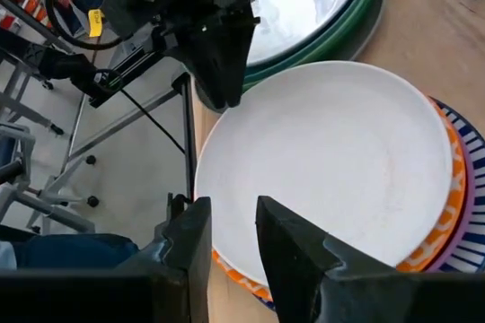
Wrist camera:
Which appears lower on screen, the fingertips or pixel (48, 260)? Pixel (48, 260)
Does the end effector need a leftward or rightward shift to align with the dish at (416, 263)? right
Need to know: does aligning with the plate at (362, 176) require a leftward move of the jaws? No
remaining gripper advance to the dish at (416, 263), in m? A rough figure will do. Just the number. 0.05
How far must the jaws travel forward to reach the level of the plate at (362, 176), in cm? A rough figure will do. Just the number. 11
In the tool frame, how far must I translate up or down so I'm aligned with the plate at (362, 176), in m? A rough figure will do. 0.03 down
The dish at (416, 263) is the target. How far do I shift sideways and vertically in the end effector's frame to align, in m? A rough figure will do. 0.12 right, then 0.06 down
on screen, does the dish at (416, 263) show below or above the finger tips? Below
